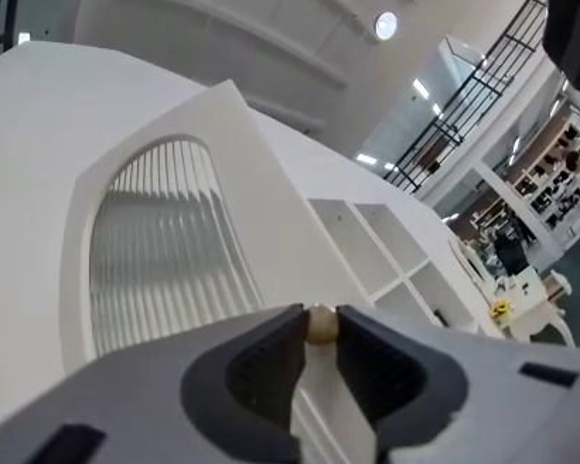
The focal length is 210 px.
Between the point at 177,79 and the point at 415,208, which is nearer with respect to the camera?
the point at 177,79

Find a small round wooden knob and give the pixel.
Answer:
[320,330]

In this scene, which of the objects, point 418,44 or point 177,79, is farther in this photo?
point 418,44

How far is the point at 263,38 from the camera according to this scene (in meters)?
3.060

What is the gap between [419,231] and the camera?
153.6cm

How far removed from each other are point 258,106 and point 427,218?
4.233m

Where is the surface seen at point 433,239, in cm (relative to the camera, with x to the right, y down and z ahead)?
(122.1, 9.7, 158.8)

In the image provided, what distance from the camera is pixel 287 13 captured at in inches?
108.22

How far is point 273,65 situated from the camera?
3.606m

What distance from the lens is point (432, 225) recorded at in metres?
1.858

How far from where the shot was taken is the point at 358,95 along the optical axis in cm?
455.9

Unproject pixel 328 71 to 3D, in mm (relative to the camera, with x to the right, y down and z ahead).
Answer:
(798, -3664, 3991)

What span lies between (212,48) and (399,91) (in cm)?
440.5

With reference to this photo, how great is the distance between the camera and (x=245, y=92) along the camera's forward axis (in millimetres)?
3944

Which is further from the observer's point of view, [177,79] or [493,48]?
[493,48]

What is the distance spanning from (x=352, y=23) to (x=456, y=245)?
4.642 metres

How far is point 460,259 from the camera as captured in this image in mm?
1614

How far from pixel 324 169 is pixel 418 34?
4.831 metres
